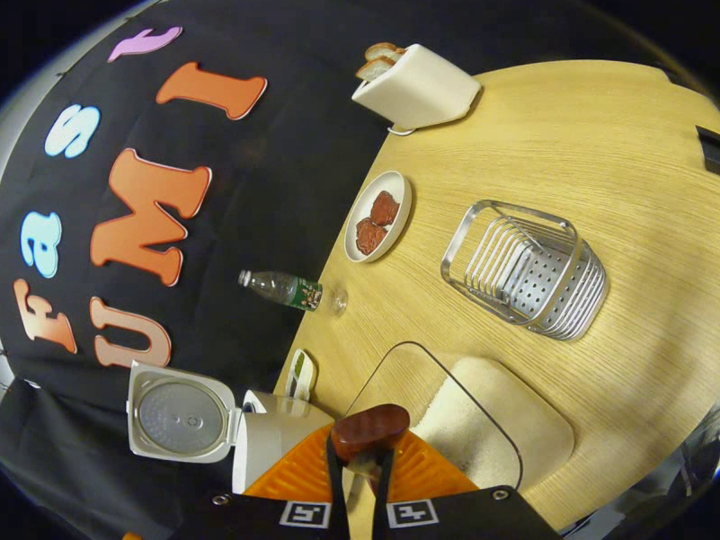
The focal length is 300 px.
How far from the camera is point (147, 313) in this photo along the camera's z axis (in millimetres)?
691

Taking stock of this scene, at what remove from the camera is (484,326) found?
0.920ft

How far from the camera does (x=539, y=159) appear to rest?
265 mm

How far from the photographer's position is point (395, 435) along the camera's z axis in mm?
98

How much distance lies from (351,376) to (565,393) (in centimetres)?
39.1

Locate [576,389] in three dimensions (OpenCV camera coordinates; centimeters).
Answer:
(17.3, 10.1, 16.2)

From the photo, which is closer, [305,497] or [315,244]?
[305,497]

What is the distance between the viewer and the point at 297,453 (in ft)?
0.313

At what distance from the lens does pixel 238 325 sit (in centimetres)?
82.2

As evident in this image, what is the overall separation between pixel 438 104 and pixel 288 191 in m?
0.477

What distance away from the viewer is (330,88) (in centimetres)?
64.4

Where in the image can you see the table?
(631, 191)

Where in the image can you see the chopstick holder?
(524, 268)

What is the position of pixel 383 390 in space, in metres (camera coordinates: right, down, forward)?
(0.035, 0.201, 0.394)

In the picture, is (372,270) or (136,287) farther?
(136,287)

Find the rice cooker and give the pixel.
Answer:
(268, 433)

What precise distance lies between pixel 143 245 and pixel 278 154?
1.504 ft

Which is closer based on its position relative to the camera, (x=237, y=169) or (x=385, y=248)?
(x=385, y=248)

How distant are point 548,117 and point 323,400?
2.291 ft

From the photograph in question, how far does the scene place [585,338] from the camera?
17.4cm

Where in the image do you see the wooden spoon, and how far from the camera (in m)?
[368,429], 0.100 m
